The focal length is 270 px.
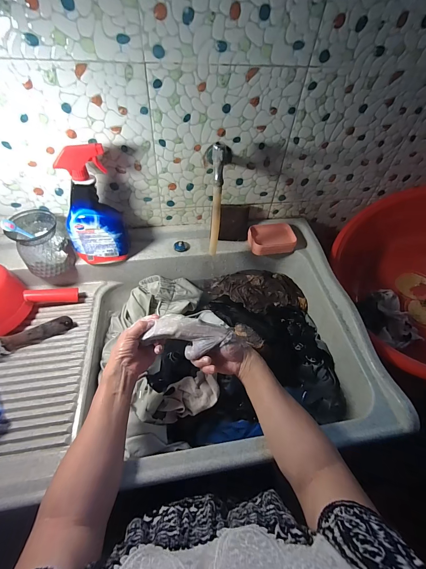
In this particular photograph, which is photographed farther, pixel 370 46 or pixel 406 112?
pixel 406 112

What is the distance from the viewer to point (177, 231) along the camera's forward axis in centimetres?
74.7

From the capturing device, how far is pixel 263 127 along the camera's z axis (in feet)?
1.90

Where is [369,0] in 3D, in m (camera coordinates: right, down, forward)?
(0.258, -0.468, 0.445)

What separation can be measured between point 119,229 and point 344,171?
588 millimetres

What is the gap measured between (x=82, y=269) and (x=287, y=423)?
1.927ft

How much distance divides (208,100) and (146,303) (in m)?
0.47

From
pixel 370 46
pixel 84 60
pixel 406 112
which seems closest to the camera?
pixel 84 60

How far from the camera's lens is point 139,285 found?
0.74 m

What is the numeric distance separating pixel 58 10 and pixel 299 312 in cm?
74.0

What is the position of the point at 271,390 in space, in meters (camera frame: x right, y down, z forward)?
(0.098, 0.179, 0.455)

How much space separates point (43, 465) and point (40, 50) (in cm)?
66.3

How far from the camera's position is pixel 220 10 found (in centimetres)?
42.5

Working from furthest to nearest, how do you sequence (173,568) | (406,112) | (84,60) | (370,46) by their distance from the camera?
(406,112) > (370,46) > (84,60) > (173,568)

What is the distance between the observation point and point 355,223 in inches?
30.65

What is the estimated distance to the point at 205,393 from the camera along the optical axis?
563mm

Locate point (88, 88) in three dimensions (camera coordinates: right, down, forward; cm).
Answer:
(-22.0, -34.6, 47.7)

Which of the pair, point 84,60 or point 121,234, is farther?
point 121,234

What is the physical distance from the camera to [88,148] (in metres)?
0.50

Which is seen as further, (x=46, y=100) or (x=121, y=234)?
(x=121, y=234)

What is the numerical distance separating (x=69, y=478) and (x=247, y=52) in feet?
2.35

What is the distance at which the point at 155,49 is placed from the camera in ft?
1.48

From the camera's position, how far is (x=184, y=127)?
0.55 m
